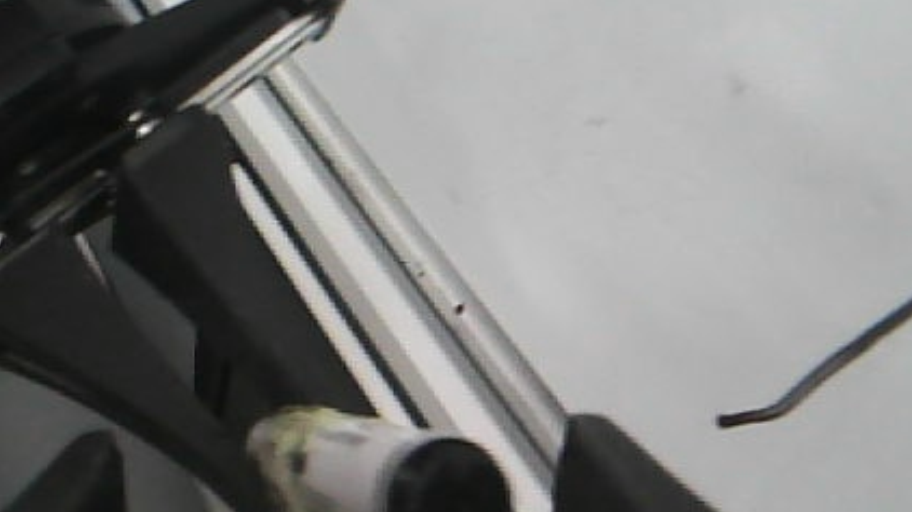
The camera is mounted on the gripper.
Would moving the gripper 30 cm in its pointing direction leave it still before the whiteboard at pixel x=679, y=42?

No

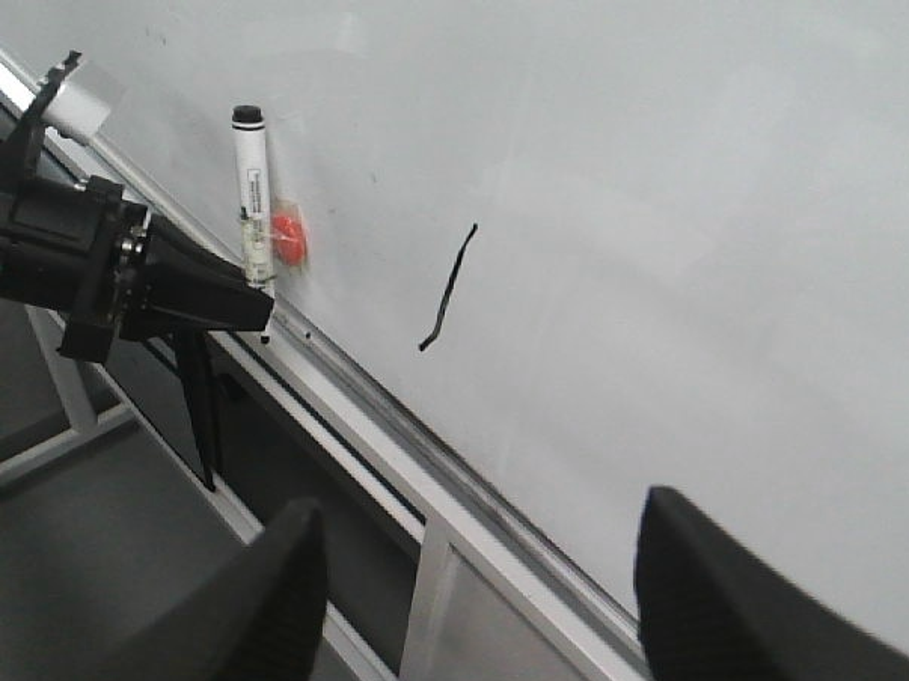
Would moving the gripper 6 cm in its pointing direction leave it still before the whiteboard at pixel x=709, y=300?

Yes

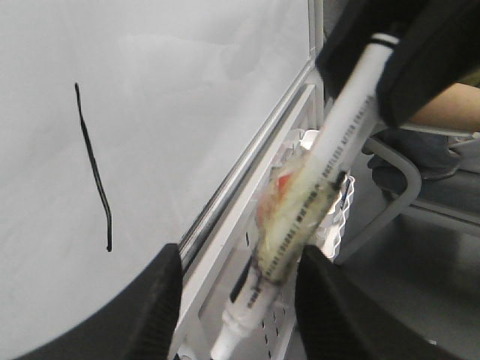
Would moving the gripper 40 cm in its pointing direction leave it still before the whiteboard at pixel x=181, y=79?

No

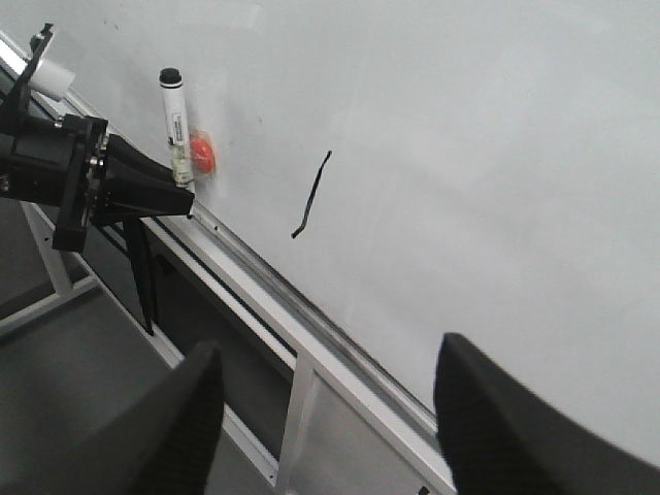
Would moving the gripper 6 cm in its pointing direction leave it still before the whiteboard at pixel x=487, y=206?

Yes

